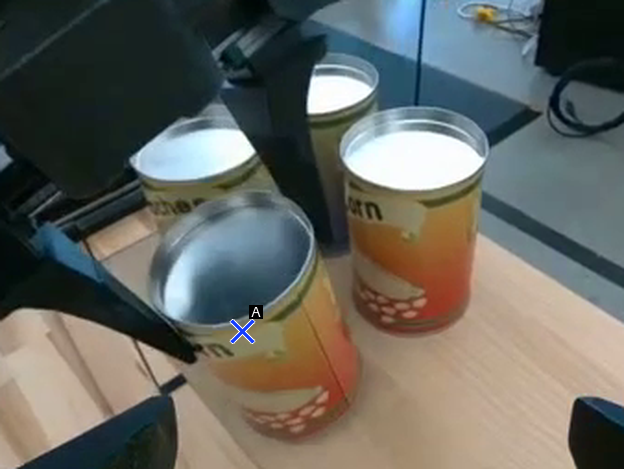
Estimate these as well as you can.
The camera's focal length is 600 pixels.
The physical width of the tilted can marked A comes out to 58 millimeters.
